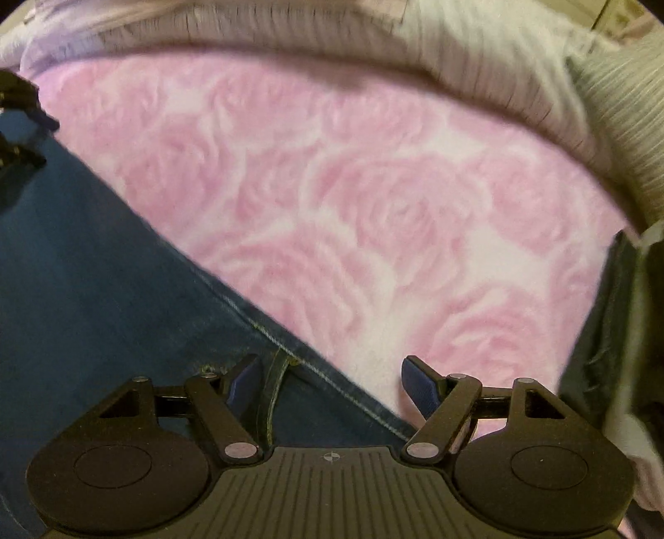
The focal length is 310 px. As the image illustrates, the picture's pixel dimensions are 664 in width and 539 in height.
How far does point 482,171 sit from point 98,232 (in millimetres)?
327

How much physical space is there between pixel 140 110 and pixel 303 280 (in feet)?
0.892

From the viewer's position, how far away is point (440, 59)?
240mm

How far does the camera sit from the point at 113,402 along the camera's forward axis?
0.219 feet

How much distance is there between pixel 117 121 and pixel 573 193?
0.512 m

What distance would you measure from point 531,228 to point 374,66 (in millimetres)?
245

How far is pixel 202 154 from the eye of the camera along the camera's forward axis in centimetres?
22.5

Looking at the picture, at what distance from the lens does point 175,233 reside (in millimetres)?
197

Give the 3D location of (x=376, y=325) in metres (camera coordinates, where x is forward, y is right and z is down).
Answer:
(0.184, 0.029, 0.022)

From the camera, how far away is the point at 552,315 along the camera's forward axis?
0.195 metres

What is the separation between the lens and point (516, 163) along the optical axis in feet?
0.832

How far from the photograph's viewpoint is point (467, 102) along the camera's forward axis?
0.930ft

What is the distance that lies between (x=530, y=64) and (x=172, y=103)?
38.6 centimetres

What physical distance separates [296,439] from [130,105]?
370 millimetres

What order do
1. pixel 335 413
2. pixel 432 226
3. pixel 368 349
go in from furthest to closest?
pixel 432 226 > pixel 368 349 > pixel 335 413

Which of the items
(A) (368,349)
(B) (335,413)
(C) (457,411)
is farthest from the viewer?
(A) (368,349)

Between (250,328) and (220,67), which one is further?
(220,67)

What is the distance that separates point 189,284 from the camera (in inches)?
6.80

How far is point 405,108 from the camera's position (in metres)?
0.264

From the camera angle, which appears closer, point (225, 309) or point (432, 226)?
point (225, 309)

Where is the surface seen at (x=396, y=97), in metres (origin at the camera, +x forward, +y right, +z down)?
(0.271, 0.072, -0.201)

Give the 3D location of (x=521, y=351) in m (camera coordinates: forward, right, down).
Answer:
(0.183, 0.137, 0.044)

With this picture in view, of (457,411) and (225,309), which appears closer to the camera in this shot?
(457,411)
